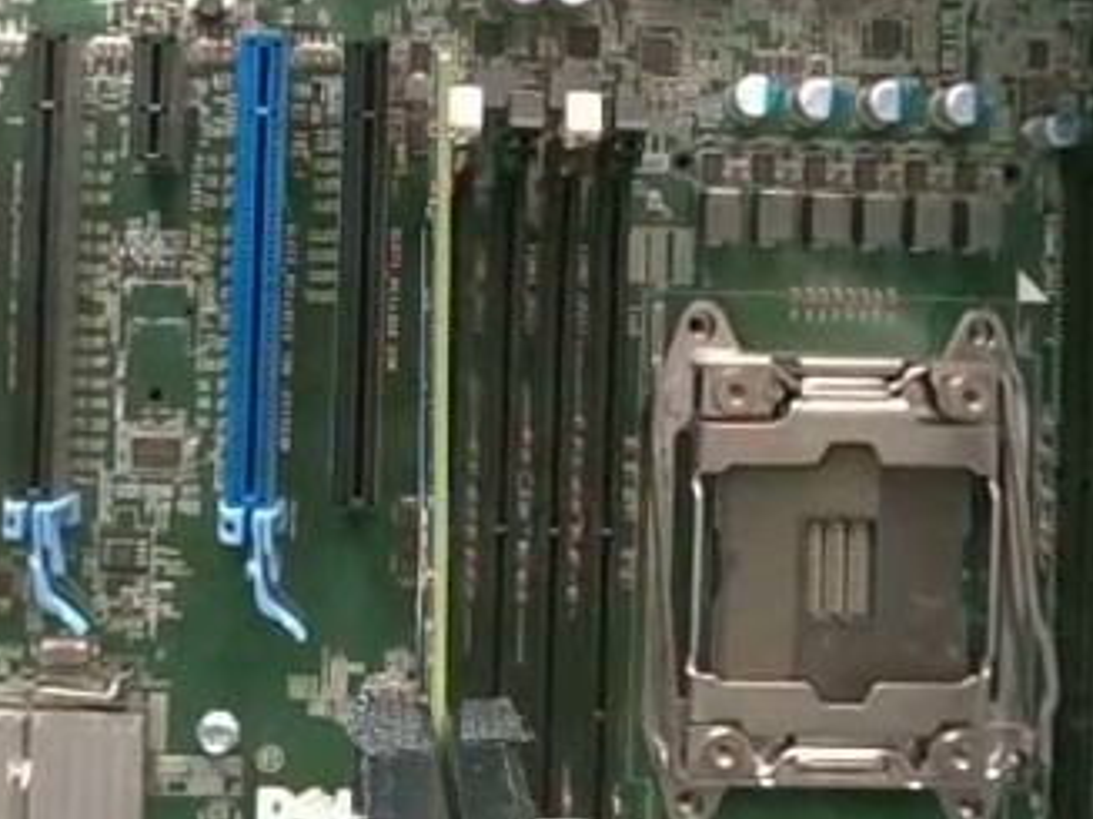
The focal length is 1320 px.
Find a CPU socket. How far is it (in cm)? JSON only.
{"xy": [847, 603], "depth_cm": 25.9}
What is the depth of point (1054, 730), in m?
0.259
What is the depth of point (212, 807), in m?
0.258
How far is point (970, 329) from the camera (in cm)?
26.3
